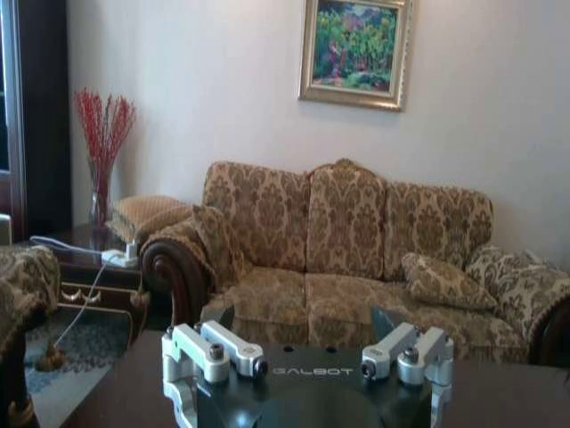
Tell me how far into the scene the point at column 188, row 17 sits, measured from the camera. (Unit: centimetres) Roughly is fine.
Its depth is about 216 centimetres.
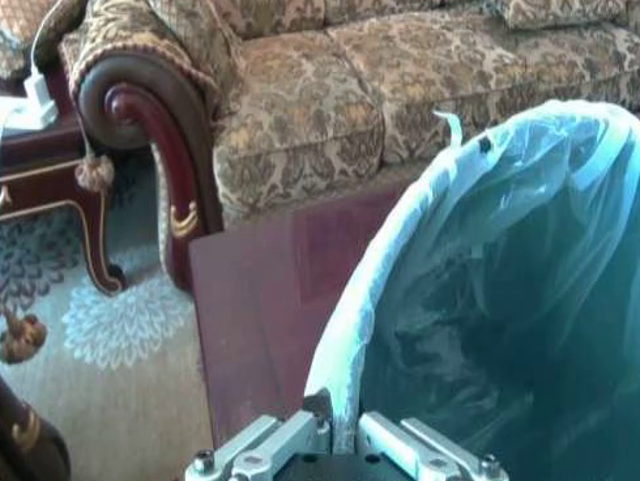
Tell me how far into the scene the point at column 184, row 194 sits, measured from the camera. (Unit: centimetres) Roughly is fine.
Its depth is about 124 centimetres.
